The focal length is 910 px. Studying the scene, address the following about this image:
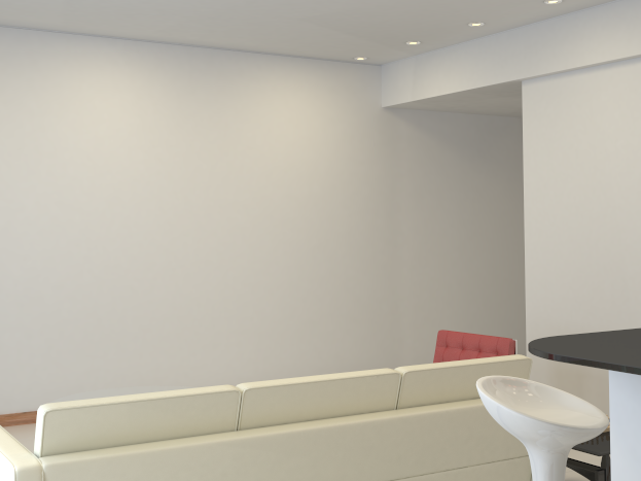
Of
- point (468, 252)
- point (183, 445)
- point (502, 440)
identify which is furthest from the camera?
point (468, 252)

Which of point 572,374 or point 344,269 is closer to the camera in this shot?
point 572,374

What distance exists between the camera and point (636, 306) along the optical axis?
6.58 m

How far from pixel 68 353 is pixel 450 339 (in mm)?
3190

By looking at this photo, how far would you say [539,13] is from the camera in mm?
6959

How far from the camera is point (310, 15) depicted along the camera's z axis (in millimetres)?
6985

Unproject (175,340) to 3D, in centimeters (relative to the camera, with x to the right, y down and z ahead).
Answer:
(-127, 87, 804)

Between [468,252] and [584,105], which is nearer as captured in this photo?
[584,105]

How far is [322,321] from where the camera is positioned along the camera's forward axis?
881 centimetres

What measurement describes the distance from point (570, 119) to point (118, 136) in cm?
374

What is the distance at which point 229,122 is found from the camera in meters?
8.29

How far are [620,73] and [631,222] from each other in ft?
3.61

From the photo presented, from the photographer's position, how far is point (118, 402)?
11.2ft

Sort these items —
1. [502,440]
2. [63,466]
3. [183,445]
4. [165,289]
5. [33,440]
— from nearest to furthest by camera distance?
[63,466], [183,445], [502,440], [33,440], [165,289]

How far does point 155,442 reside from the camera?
3.51 metres

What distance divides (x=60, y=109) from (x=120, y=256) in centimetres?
133

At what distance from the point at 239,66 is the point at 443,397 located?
192 inches

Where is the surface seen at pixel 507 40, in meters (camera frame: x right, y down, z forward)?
(1.57, -1.67, 7.54)

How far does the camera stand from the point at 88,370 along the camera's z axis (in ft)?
25.1

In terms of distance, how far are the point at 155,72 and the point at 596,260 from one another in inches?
158

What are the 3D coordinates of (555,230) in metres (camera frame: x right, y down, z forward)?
(1.87, -0.08, 7.25)

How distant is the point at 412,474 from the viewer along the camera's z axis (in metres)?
4.11

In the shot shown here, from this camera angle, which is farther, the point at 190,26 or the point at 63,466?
the point at 190,26
